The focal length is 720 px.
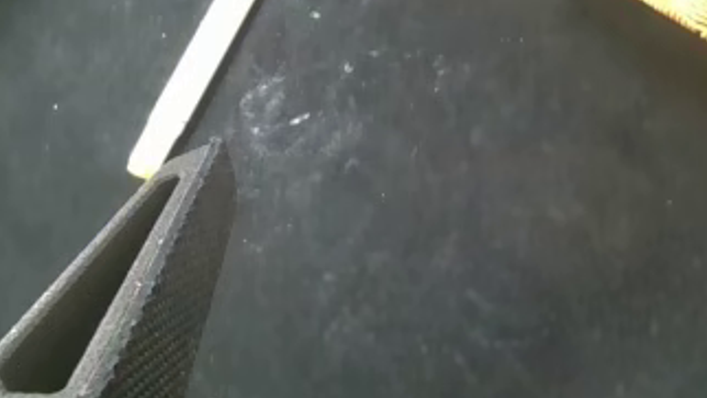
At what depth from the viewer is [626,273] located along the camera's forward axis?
0.278m

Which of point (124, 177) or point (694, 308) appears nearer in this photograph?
point (694, 308)

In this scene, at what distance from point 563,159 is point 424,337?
99 millimetres

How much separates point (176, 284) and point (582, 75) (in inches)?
9.66

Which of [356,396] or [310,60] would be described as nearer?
[356,396]

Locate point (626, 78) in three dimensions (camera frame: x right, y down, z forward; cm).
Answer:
(11.9, -5.2, 29.8)

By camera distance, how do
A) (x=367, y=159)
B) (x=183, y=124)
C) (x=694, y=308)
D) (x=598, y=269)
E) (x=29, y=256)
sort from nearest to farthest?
(x=694, y=308) → (x=598, y=269) → (x=367, y=159) → (x=183, y=124) → (x=29, y=256)

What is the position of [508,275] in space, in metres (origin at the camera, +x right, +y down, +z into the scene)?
(0.067, 0.033, 0.302)

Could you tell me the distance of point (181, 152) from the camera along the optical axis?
406mm

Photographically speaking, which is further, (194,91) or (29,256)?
(29,256)

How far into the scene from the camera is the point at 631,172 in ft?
0.942

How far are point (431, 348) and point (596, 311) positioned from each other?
73mm

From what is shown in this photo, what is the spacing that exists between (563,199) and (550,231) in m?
0.015

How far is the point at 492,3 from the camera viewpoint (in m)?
0.337

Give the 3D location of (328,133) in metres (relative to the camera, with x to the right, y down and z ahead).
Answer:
(-0.011, -0.033, 0.362)

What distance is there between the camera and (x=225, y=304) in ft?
1.200

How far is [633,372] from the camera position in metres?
0.268

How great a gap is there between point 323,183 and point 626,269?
15.1 centimetres

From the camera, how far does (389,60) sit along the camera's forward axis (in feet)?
1.169

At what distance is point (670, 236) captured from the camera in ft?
0.898

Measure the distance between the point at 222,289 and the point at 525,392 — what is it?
0.162 m

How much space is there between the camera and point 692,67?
0.935 ft

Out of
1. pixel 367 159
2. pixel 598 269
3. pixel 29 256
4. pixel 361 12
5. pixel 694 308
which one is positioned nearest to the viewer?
pixel 694 308
